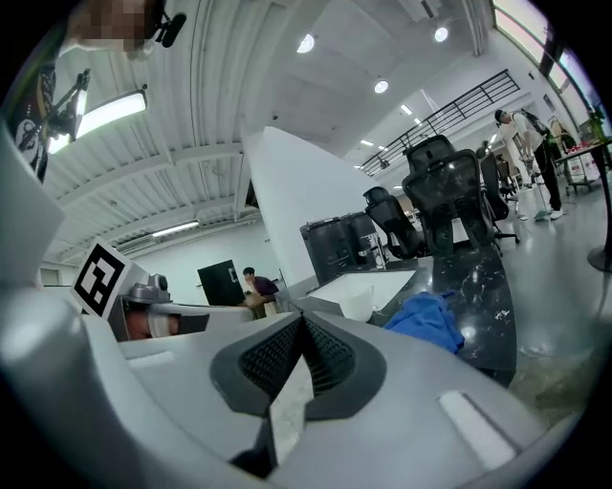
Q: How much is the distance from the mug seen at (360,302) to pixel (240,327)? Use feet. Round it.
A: 1 foot.
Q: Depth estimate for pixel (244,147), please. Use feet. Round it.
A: 5 feet.
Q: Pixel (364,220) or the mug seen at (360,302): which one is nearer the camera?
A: The mug seen at (360,302).
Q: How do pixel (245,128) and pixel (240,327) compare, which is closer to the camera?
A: Pixel (240,327).
